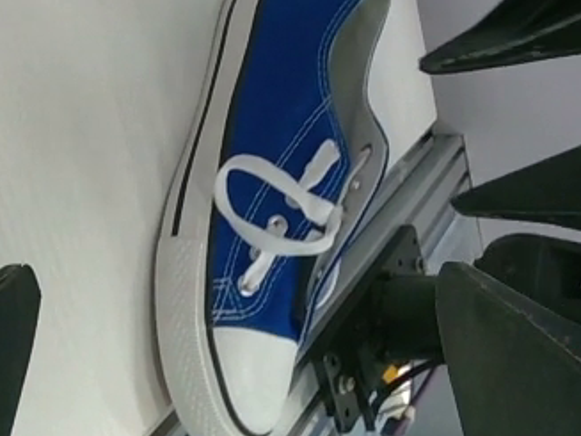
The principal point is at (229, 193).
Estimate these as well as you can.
> What translation vector, in cm, points from the camera to the blue shoe? Axes: x right, y down, z forward.
(2.4, -1.1, 32.6)
